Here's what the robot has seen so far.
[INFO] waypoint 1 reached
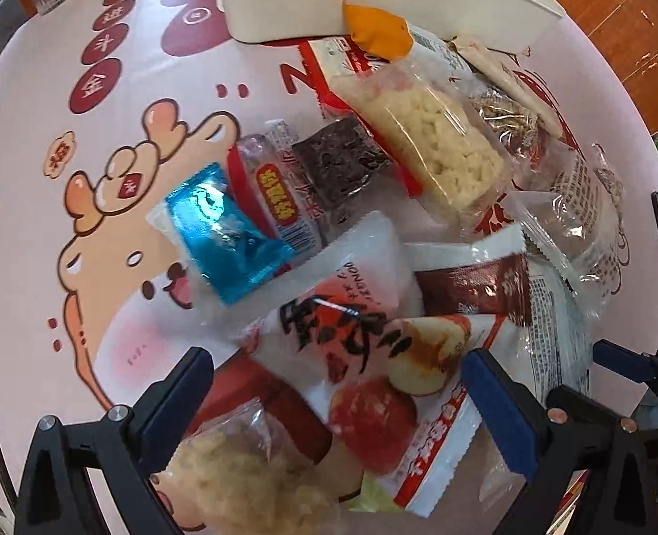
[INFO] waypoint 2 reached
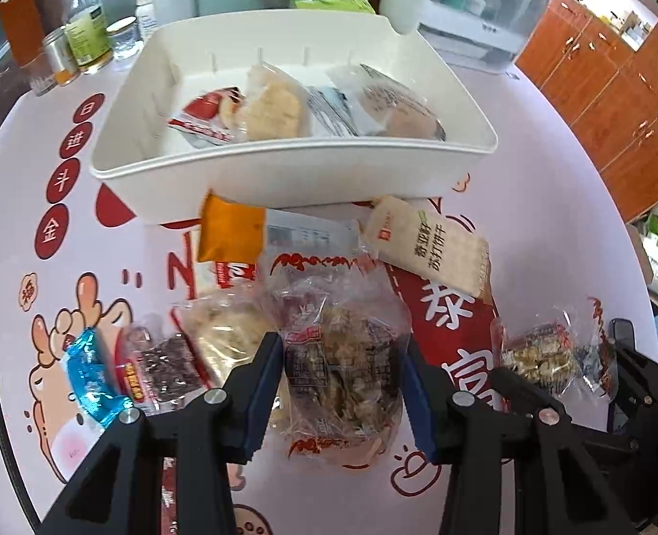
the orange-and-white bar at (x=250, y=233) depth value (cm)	19.1
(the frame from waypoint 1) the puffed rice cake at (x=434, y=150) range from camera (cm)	14.0
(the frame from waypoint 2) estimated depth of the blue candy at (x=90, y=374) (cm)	15.5
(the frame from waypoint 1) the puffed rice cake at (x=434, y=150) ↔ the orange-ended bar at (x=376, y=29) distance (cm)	8.5
